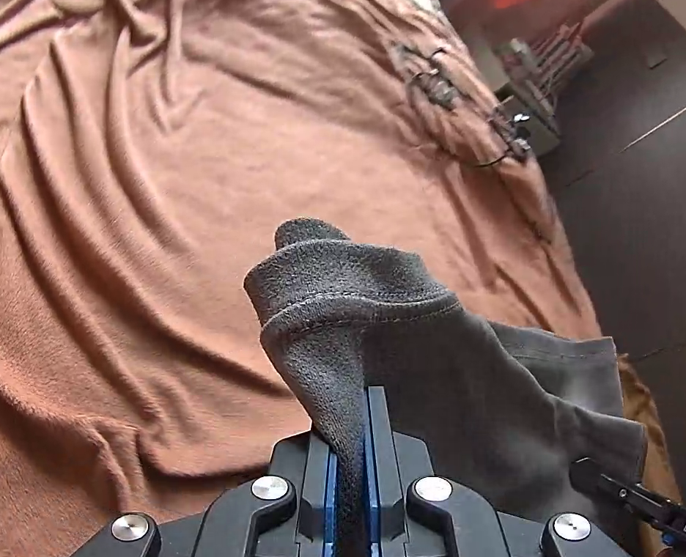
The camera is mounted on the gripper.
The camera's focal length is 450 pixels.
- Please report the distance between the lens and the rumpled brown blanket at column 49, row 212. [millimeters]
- 201 millimeters.
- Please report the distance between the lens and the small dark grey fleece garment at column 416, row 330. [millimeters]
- 126 millimeters.
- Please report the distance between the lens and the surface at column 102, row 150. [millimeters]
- 240 millimeters.
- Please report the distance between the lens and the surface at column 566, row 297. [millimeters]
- 634 millimeters.
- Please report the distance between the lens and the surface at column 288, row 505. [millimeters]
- 72 millimeters.
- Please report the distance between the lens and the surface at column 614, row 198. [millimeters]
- 1414 millimeters.
